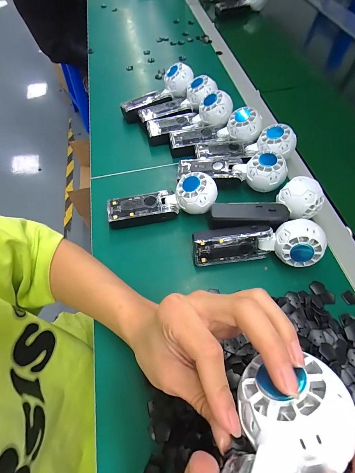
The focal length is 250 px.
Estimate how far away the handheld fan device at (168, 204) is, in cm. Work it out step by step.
Endpoints: (107, 210), (217, 189)
Real size ≈ 17.6 cm
Apparent size = √((217 − 107)² + (210 − 189)²) = 112 px
Distance = focal length × real size / apparent size = 250 × 17.6 / 112 = 39.3 cm
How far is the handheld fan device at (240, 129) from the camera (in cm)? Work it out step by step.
Endpoints: (169, 133), (261, 125)
Real size ≈ 17.0 cm
Apparent size = √((261 − 169)² + (133 − 125)²) = 92 px
Distance = focal length × real size / apparent size = 250 × 17.0 / 92 = 46.2 cm
